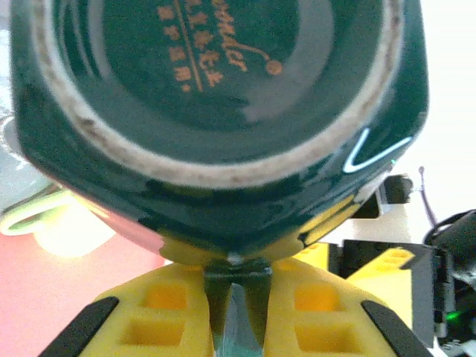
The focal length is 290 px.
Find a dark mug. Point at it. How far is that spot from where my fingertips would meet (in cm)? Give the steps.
Where the fingertips would meet: at (239, 268), depth ≈ 9.5 cm
Dark mug: at (224, 129), depth ≈ 5.6 cm
Ahead = object depth - fingertip depth = 5.6 - 9.5 = -3.9 cm
Right of the fingertips ≈ -0.3 cm
Down from the fingertips ≈ -3.9 cm
Distance = √(ahead² + right² + down²) = √((-3.9)² + (-0.3)² + (-3.9)²) = 5.5 cm
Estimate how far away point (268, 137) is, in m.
0.05
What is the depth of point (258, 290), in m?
0.07
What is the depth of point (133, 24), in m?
0.06
